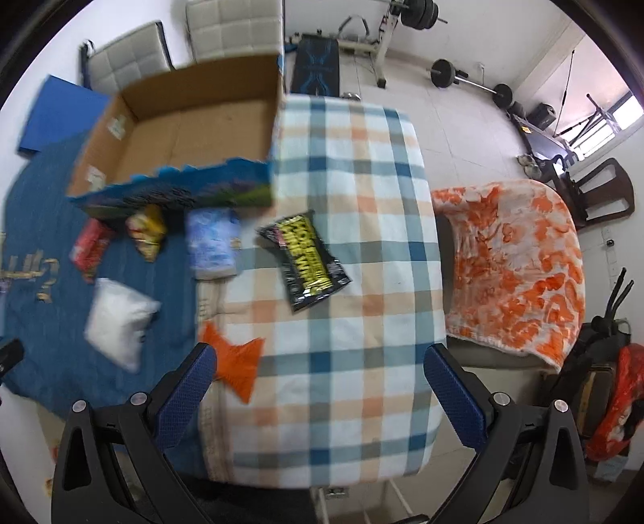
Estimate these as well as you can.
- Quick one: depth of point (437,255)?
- Close to 13.6 inches.
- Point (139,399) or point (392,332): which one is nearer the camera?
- I'd say point (139,399).
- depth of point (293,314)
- Its depth is about 12.4 inches.
